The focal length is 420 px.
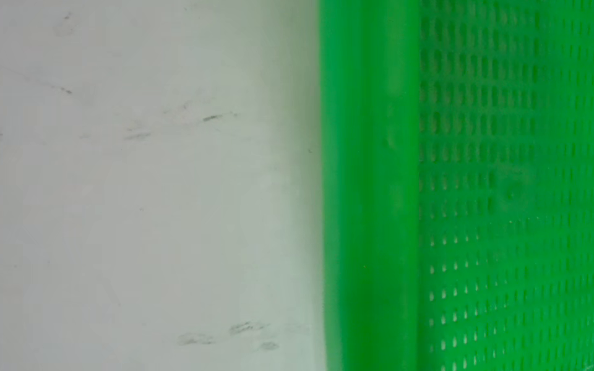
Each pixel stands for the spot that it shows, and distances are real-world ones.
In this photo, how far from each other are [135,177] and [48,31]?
0.044 meters

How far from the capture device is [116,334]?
0.147 m

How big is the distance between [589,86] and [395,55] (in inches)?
7.98

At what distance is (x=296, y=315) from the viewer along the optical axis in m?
0.165

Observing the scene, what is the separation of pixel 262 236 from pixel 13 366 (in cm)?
7.9

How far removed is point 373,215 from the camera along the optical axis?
66 mm

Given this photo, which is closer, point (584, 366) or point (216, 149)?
point (216, 149)

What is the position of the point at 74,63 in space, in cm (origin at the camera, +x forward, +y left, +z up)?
(13.8, 6.3, 3.3)

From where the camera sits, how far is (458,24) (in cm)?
16.9

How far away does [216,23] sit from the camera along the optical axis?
0.148m

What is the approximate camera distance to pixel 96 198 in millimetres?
142

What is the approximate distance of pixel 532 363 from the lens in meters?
0.205

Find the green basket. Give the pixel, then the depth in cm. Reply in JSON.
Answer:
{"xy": [367, 151], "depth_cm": 6.5}

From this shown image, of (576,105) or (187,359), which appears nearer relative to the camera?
(187,359)

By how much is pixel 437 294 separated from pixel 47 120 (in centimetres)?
15.2

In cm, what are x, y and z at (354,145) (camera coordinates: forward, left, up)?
(6.5, -1.0, 0.6)

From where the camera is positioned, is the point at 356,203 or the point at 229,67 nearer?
the point at 356,203

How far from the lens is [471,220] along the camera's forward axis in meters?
0.182
